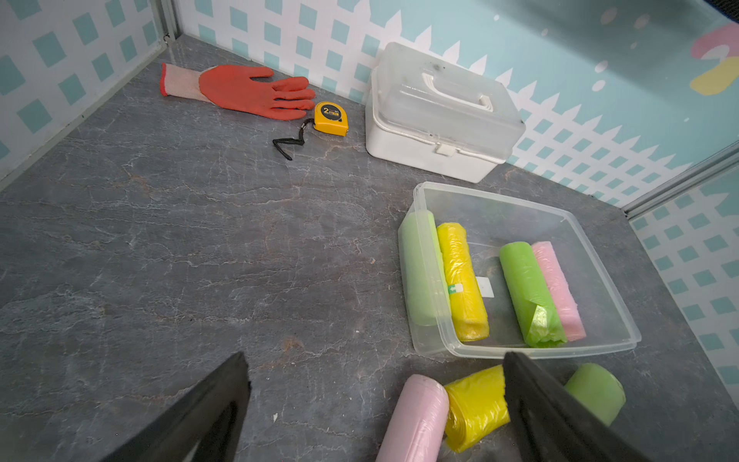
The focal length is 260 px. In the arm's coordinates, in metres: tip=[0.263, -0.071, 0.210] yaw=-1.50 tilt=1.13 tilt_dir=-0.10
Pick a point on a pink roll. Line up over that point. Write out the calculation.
Pink roll: pixel (412, 443)
Spot straight below the gripper: (304, 404)
Offset right in the picture ≈ 0.092 m
Offset up in the picture ≈ -0.028 m
Picture right, in the arm's axes = (cos(yaw), sin(yaw)) = (cos(-1.50), sin(-1.50)) = (0.071, -0.997)
Picture up, in the arm's axes = (-sin(yaw), cos(yaw)) = (0.997, 0.071)
Move = offset right × picture right + offset up × picture up = 0.092 × (0.071, -0.997) + (-0.028) × (0.997, 0.071) = (-0.021, -0.094) m
New position = tip + move = (0.263, -0.071) + (-0.021, -0.094) = (0.242, -0.165) m
Distance to move = √((-0.021)² + (-0.094)²) = 0.096 m
Lined up already (within 0.02 m)? 0.096 ≥ 0.02, so no
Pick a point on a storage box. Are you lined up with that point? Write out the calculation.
Storage box: pixel (442, 118)
Spot straight below the gripper: (304, 404)
Offset right in the picture ≈ 0.147 m
Offset up in the picture ≈ 0.350 m
Picture right, in the arm's axes = (cos(yaw), sin(yaw)) = (cos(-1.50), sin(-1.50)) = (0.071, -0.997)
Picture up, in the arm's axes = (-sin(yaw), cos(yaw)) = (0.997, 0.071)
Move = offset right × picture right + offset up × picture up = 0.147 × (0.071, -0.997) + 0.350 × (0.997, 0.071) = (0.359, -0.122) m
New position = tip + move = (0.263, -0.071) + (0.359, -0.122) = (0.622, -0.193) m
Distance to move = √(0.359² + (-0.122)²) = 0.379 m
Lined up (within 0.02 m)? 0.379 ≥ 0.02, so no
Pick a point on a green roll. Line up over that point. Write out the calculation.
Green roll: pixel (540, 324)
Spot straight below the gripper: (304, 404)
Offset right in the picture ≈ 0.293 m
Offset up in the picture ≈ 0.086 m
Picture right, in the arm's axes = (cos(yaw), sin(yaw)) = (cos(-1.50), sin(-1.50)) = (0.071, -0.997)
Picture up, in the arm's axes = (-sin(yaw), cos(yaw)) = (0.997, 0.071)
Move = offset right × picture right + offset up × picture up = 0.293 × (0.071, -0.997) + 0.086 × (0.997, 0.071) = (0.107, -0.286) m
New position = tip + move = (0.263, -0.071) + (0.107, -0.286) = (0.370, -0.357) m
Distance to move = √(0.107² + (-0.286)²) = 0.305 m
Lined up already (within 0.02 m)? 0.305 ≥ 0.02, so no
